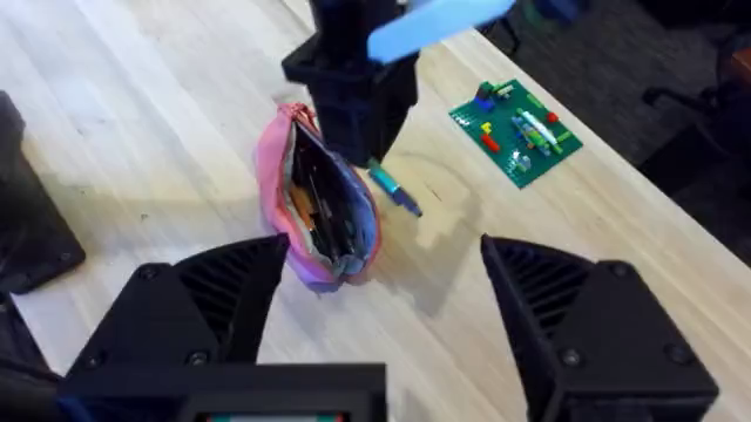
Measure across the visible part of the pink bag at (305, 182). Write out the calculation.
Real span ≈ 21.0 cm
Endpoints: (273, 119), (354, 276)
Span in the image = sqrt((354 - 273)^2 + (276 - 119)^2) = 177 px
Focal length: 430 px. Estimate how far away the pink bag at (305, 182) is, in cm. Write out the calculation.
Depth = focal length * real span / span in the image = 430 * 21.0 / 177 = 51.0 cm
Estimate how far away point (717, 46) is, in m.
2.573
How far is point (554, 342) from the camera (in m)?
0.113
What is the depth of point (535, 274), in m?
0.146
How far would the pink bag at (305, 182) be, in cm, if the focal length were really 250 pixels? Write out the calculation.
Depth = focal length * real span / span in the image = 250 * 21.0 / 177 = 29.7 cm
